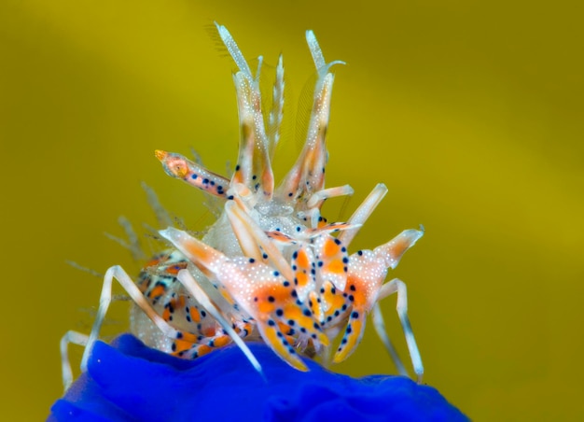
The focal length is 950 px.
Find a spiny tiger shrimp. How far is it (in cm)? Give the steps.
Location: (263, 251)
Edges: (67, 386), (339, 63)
Apparent size = sqrt((339 - 67)^2 + (386 - 63)^2) = 422 px
Actual size ≈ 1.6 cm
Depth = focal length * actual size / apparent size = 950 * 1.6 / 422 = 3.6 cm
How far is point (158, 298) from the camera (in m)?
0.039
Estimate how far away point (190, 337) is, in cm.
3.7
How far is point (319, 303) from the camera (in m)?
0.034
